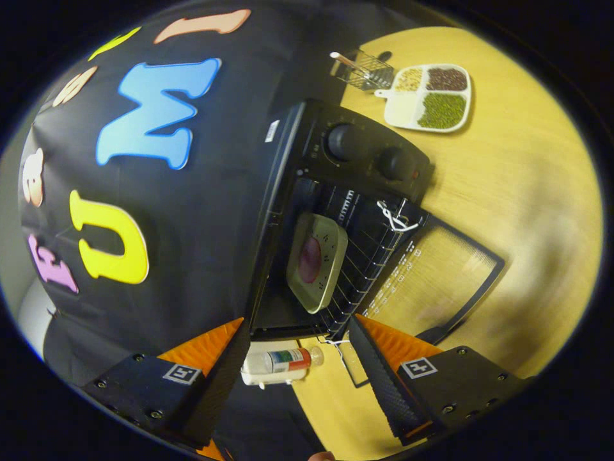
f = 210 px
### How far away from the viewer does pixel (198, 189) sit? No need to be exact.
roughly 43 cm

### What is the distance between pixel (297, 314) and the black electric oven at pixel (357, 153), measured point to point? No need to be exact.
roughly 25 cm

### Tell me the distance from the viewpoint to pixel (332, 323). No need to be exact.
roughly 26 cm

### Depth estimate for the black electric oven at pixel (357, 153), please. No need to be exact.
roughly 16 cm

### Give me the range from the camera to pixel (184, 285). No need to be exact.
roughly 55 cm

